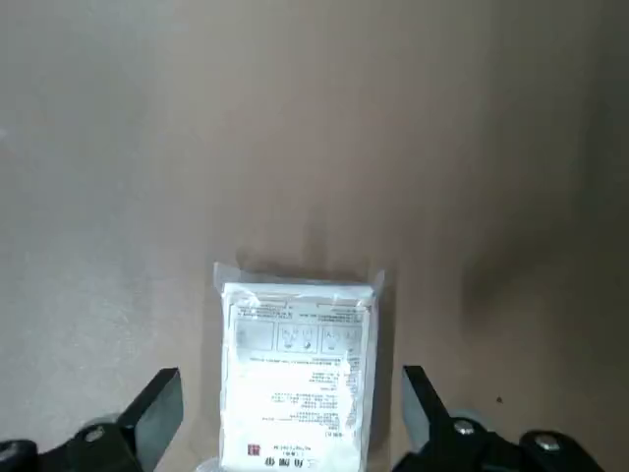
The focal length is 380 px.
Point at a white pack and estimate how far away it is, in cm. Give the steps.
Position in the image: (300, 338)
Opposite edges: (222, 368), (373, 377)
Size in the image = sqrt((373 - 222)^2 + (377 - 368)^2) = 151 px
True size: about 7.4 cm
Distance = focal length * true size / size in the image = 380 * 7.4 / 151 = 18.6 cm
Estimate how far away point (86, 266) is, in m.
0.20
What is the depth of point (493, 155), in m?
0.19
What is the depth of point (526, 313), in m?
0.19
